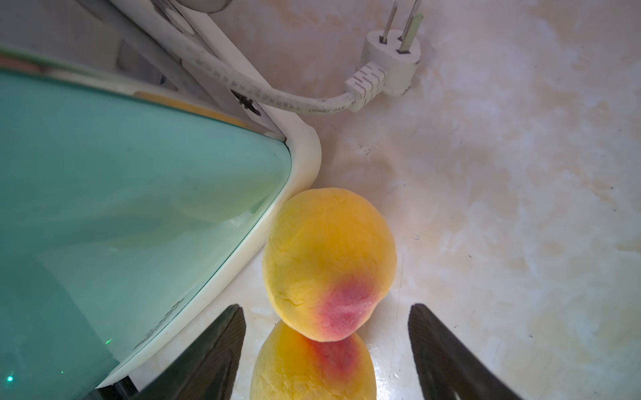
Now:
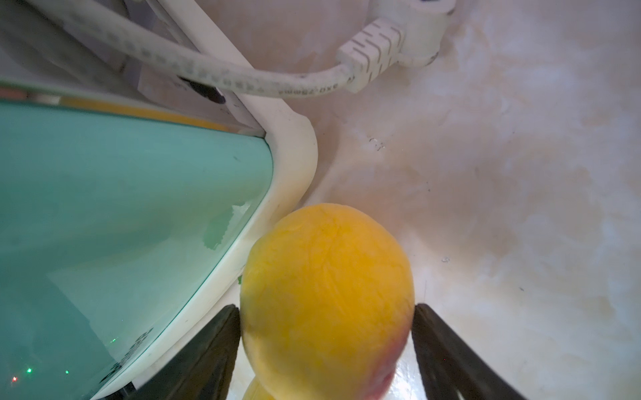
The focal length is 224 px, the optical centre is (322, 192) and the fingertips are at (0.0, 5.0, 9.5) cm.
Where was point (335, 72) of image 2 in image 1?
[343, 98]
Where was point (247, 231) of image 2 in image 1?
[267, 215]
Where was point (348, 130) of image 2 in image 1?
[343, 139]
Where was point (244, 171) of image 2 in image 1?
[273, 165]
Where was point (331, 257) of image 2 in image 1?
[336, 228]
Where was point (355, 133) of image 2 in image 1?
[349, 141]
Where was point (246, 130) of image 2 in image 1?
[273, 134]
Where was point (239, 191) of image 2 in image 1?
[268, 180]
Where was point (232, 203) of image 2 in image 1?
[259, 191]
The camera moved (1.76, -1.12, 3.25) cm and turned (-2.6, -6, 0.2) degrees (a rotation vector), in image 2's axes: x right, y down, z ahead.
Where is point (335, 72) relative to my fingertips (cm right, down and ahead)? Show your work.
In image 1: (343, 98)
Lens distortion: small
Corrected for the turn = (343, 98) rotated by (2.6, 6, -0.2) degrees = (367, 84)
Disparity in x = 367 − 335 = 32 px
Pixels from centre = 367 − 322 = 45 px
Depth = (focal length × move right − pixels from centre × move ahead) ÷ disparity = (224 × 1.76 − 45 × 3.25) ÷ 32 = (394.24 − 146.25) ÷ 32 = 247.99 ÷ 32 = 7.7 cm
Right of the camera ≈ 0.4 cm
Down from the camera ≈ -3.9 cm
Offset = (right, down, depth) − fingertips = (0.4, -3.9, 7.7) − (0.0, 5.0, 9.5) = (0.4, -8.9, -1.8) cm
Would closing now pinch that exact spot? no
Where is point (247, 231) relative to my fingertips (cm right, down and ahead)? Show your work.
In image 1: (267, 215)
Lens distortion: small
Corrected for the turn = (267, 215) rotated by (2.6, 6, -0.2) degrees = (292, 205)
Disparity in x = 292 − 247 = 45 px
Pixels from centre = 292 − 322 = -30 px
Depth = (focal length × move right − pixels from centre × move ahead) ÷ disparity = (224 × 1.76 − (-30) × 3.25) ÷ 45 = (394.24 − (-97.5)) ÷ 45 = 491.74 ÷ 45 = 10.9 cm
Right of the camera = (x − centre x) × depth ÷ focal length = (247 − 322) × 10.9 ÷ 224 = -3.6 cm
Down from the camera = (y − centre y) × depth ÷ focal length = (231 − 192) × 10.9 ÷ 224 = 1.9 cm
Offset = (right, down, depth) − fingertips = (-3.6, 1.9, 10.9) − (0.0, 5.0, 9.5) = (-3.6, -3.1, 1.4) cm
Would closing now pinch that exact spot? no
